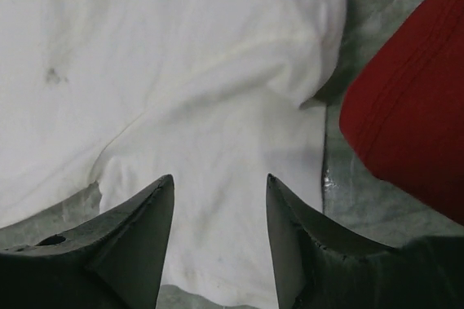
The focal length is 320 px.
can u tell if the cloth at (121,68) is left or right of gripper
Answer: Left.
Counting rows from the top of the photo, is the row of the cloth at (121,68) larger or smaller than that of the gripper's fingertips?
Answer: Smaller.
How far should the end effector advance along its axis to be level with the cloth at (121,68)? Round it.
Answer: 0.11 m.
